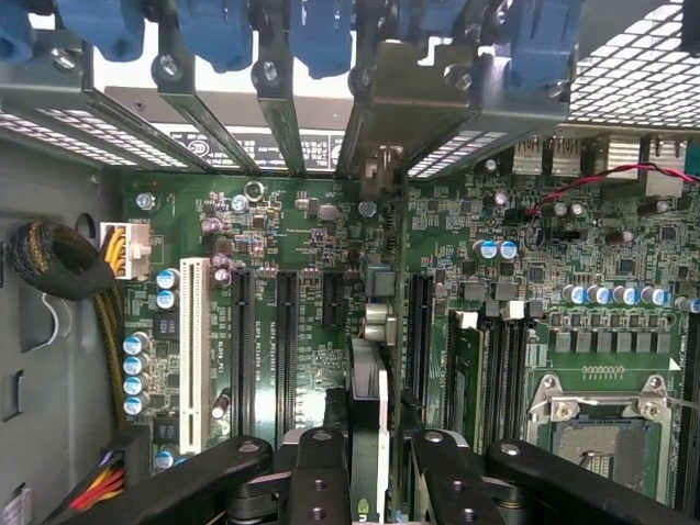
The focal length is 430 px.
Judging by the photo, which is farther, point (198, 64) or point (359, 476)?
point (359, 476)

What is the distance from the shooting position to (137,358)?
0.19m

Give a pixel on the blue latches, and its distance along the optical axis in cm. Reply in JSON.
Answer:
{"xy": [319, 32], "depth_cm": 7.9}

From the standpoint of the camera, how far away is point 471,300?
202 mm

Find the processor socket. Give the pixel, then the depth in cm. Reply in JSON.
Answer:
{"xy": [598, 421], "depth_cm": 21.1}

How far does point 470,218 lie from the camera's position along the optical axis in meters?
0.20

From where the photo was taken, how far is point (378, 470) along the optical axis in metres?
0.13

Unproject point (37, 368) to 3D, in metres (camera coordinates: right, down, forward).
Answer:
(-0.109, 0.037, 0.148)

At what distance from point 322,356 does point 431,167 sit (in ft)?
0.32

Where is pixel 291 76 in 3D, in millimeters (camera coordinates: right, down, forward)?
(-12, -38, 89)

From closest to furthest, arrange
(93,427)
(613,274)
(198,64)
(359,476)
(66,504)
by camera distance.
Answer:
(198,64), (359,476), (66,504), (93,427), (613,274)

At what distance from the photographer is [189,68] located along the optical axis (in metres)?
0.09

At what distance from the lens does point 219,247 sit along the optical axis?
0.20 metres

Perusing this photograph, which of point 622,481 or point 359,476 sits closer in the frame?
point 359,476

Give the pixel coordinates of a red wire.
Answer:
[593, 178]

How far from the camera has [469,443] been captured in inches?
7.70

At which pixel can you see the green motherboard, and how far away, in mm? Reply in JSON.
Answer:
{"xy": [319, 234], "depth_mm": 199}

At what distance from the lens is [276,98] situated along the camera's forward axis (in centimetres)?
9.2

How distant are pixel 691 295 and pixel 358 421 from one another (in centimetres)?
19.1

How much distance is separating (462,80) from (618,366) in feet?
0.61

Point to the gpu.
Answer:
(367, 383)
